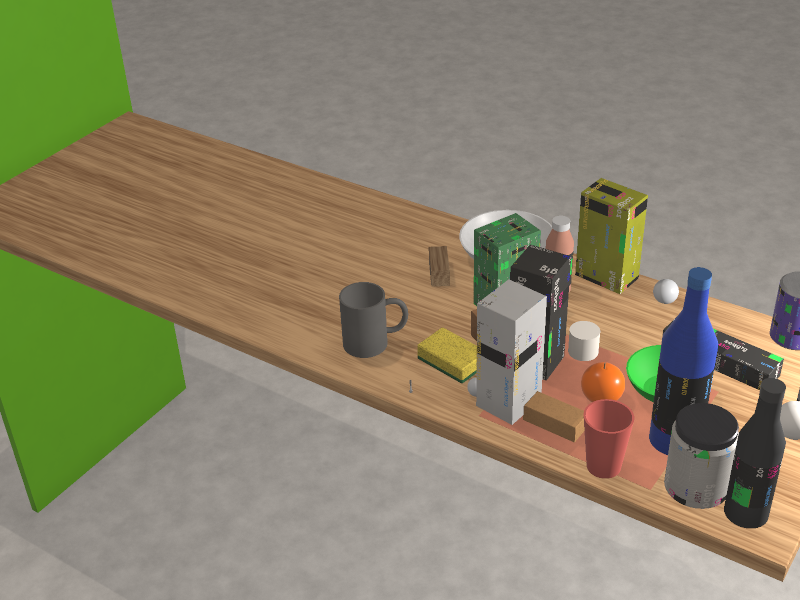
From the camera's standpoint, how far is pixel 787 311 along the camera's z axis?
5.922 feet

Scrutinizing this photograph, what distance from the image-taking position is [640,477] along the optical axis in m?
1.63

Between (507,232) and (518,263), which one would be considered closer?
(518,263)

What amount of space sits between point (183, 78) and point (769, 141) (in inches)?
90.85

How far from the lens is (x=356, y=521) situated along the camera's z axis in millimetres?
2704

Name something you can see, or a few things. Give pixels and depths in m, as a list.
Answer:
- box (554, 416): 1.692 m

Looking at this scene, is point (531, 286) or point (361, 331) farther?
point (361, 331)

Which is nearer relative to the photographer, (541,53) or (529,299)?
(529,299)

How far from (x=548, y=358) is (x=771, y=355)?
34.8 cm

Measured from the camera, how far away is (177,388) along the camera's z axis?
3.08 metres

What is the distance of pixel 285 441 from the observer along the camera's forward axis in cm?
293.0

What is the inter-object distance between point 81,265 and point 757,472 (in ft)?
4.12

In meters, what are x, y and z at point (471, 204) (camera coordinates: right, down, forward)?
(0.239, -0.320, 3.813)

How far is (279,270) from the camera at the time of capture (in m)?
2.07

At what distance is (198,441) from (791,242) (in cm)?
193.7

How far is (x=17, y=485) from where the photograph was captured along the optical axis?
283.6 centimetres

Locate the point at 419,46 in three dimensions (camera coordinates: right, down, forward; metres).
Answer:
(0.083, -1.075, 4.830)

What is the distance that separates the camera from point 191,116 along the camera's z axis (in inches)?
172.73
